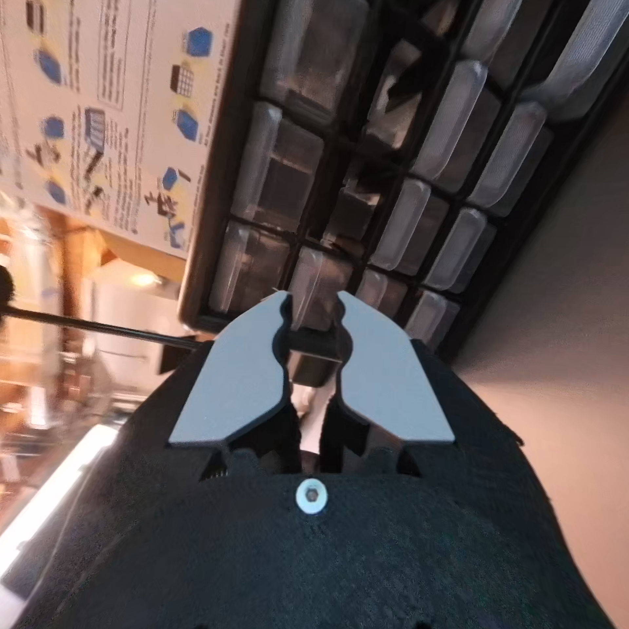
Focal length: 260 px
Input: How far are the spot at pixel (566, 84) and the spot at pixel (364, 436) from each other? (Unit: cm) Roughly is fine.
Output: The distance is about 21 cm.
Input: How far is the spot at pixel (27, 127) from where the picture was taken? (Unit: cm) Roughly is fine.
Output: About 31 cm from the camera.
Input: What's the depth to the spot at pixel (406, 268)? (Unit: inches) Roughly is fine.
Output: Looks like 7 in.
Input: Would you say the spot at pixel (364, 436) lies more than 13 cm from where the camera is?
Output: no
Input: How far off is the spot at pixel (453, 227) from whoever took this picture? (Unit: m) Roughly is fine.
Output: About 0.18 m from the camera.
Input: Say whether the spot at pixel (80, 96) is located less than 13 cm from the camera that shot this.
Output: no
